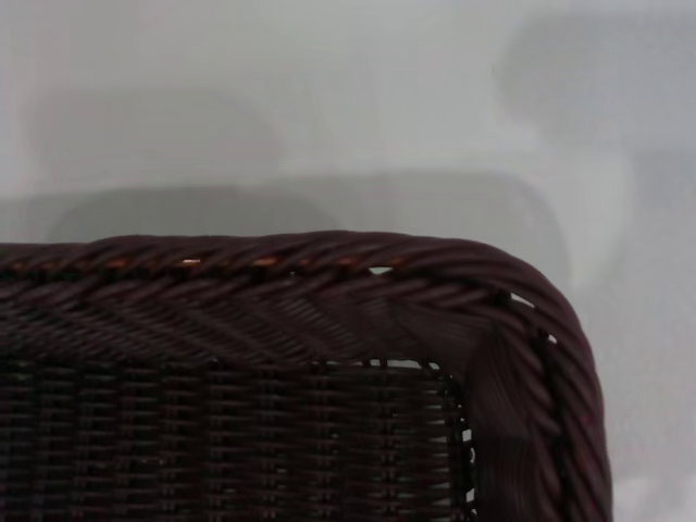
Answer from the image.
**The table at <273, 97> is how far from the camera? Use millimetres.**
303mm

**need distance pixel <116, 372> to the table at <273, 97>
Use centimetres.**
13.8cm

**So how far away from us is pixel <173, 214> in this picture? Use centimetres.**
29.8cm

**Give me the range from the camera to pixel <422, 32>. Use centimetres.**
30.3cm

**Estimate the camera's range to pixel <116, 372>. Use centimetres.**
26.3cm

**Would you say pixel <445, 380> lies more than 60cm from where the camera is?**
No

